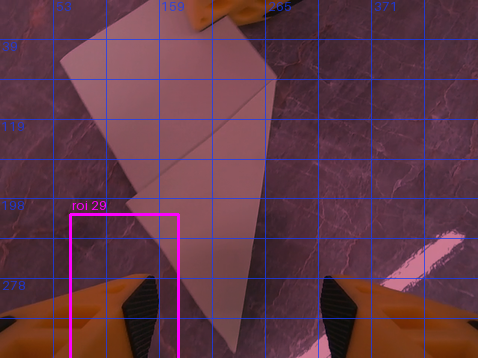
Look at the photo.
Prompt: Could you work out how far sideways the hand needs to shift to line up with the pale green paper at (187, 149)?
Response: 29 mm to the left

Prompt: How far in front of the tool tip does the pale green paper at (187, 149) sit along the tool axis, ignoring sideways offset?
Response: 85 mm

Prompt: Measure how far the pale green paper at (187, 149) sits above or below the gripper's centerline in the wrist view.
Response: 16 mm up

